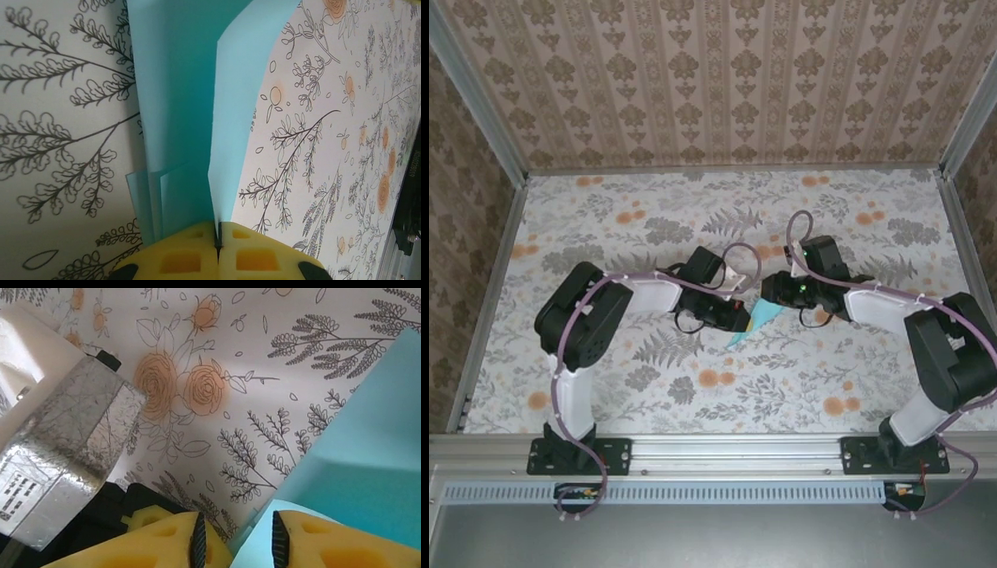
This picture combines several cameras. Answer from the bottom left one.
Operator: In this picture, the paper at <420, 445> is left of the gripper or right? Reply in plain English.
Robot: Measured against the claw, the paper at <420, 445> lies right.
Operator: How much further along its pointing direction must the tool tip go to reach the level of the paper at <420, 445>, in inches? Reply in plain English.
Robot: Measured along the approach axis, the fingertips are short of the paper at <420, 445> by 1.2 in.
